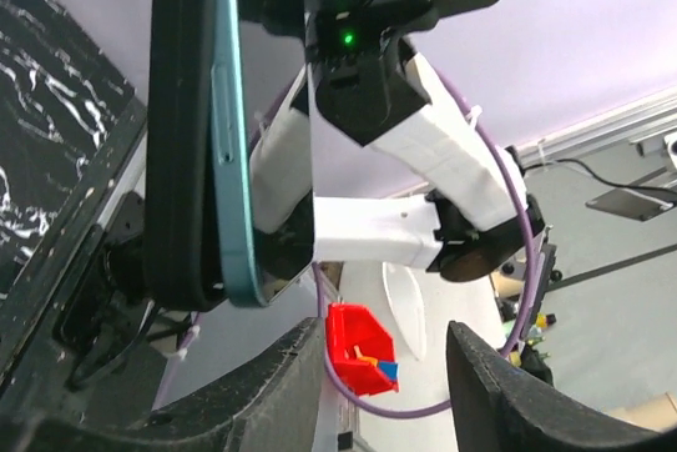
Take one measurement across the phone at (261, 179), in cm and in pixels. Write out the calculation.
Physical size: about 6.0 cm
Endpoints: (257, 28), (266, 305)
Apparent size = sqrt((266 - 257)^2 + (305 - 28)^2) = 277 px
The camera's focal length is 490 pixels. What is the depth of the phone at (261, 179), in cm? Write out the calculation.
Distance = focal length * physical size / apparent size = 490 * 6.0 / 277 = 10.6 cm
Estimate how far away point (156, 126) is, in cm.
9.7
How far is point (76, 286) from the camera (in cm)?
42.9
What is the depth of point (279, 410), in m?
0.089
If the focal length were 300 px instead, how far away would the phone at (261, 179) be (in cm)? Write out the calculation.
Distance = focal length * physical size / apparent size = 300 * 6.0 / 277 = 6.5 cm
